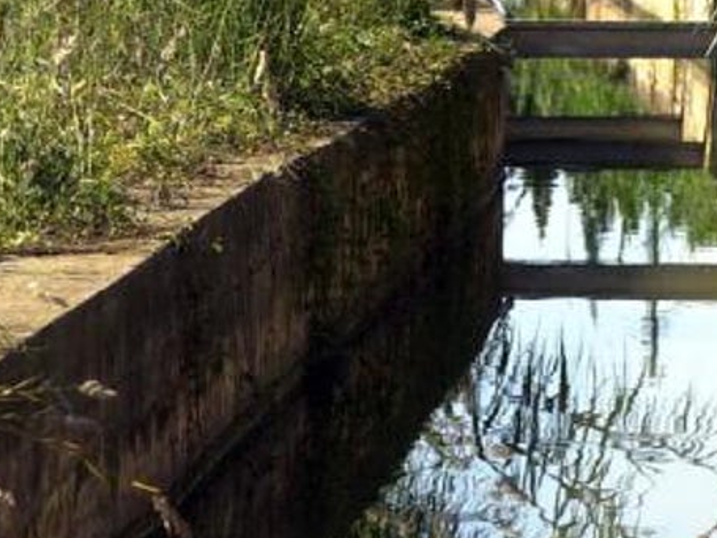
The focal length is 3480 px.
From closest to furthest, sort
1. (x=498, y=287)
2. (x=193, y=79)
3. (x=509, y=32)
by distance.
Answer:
(x=193, y=79), (x=498, y=287), (x=509, y=32)

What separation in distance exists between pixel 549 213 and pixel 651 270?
2087 millimetres

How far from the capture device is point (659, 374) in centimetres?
1238

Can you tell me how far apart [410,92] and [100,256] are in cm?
434

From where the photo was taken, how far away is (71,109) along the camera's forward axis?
402 inches

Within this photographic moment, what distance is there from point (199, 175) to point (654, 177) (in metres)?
7.92

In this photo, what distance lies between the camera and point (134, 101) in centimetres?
1133

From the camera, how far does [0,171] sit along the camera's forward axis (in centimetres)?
963

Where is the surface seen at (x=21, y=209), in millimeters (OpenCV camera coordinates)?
(-926, -165, 9554)

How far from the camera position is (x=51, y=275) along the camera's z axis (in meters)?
8.79

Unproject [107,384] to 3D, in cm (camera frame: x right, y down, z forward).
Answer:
(-62, 29, 863)

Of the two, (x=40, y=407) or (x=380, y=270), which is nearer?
(x=40, y=407)

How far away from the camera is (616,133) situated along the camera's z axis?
19961 millimetres

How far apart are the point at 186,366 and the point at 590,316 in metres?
4.26

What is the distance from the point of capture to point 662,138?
1999cm

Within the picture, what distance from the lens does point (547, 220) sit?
16670 mm

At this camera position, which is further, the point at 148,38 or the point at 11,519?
the point at 148,38

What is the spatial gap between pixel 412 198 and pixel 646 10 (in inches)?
473

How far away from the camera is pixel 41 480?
26.7 ft

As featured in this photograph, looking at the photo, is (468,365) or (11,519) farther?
(468,365)

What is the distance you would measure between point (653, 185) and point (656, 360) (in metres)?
5.39

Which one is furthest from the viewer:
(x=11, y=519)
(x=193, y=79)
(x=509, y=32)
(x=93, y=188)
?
(x=509, y=32)

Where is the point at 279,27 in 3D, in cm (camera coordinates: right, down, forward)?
(-28, -85, 1232)
